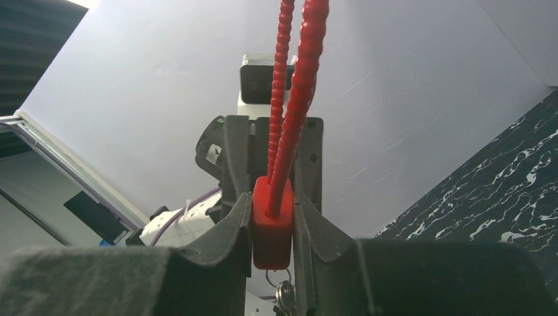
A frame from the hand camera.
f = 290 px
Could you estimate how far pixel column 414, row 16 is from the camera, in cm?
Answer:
66.9 cm from the camera.
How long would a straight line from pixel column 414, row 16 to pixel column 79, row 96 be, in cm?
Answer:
About 88.9 cm, straight-line.
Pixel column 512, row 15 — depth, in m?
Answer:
Depth: 0.629 m.
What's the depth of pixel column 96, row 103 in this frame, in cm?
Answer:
I'd say 77.8 cm.
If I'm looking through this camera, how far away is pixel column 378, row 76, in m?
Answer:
0.711 m or so.
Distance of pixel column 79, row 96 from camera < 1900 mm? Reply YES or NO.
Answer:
YES
